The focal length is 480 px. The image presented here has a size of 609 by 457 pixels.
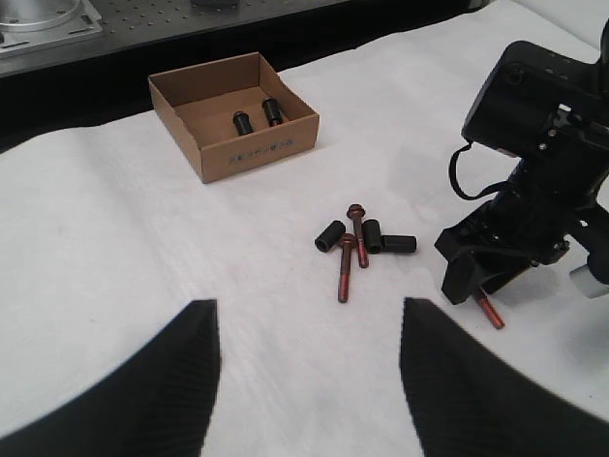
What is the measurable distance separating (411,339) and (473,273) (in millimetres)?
301

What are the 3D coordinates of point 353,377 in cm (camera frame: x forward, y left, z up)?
(40.1, -4.1, -12.2)

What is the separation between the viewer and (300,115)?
0.576 meters

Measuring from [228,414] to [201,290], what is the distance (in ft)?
0.372

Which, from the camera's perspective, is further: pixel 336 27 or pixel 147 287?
pixel 336 27

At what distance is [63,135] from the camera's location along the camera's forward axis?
0.552 metres

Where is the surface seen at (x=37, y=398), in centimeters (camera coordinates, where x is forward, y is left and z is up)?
(37.2, 20.2, -12.8)

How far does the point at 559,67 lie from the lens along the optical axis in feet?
1.013

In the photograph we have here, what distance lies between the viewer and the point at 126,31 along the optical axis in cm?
60.7

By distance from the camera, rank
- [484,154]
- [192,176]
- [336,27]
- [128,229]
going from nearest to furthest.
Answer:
[128,229] → [192,176] → [484,154] → [336,27]

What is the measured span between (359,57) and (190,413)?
0.691 meters

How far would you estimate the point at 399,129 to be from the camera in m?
0.613

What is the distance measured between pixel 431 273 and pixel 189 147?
0.286m

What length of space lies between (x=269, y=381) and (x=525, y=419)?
34.3 cm

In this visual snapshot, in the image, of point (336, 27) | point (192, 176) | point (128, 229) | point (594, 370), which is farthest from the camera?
point (336, 27)

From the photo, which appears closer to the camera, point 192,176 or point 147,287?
point 147,287

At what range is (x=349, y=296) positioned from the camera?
0.449 meters

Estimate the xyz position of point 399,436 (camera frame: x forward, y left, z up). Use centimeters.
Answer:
(37.5, -7.2, -15.8)

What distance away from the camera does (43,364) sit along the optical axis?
38.8 centimetres

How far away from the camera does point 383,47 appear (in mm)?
734

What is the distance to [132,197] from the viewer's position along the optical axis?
1.651ft

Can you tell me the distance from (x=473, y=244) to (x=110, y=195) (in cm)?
36.1

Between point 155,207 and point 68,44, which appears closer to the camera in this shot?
point 155,207
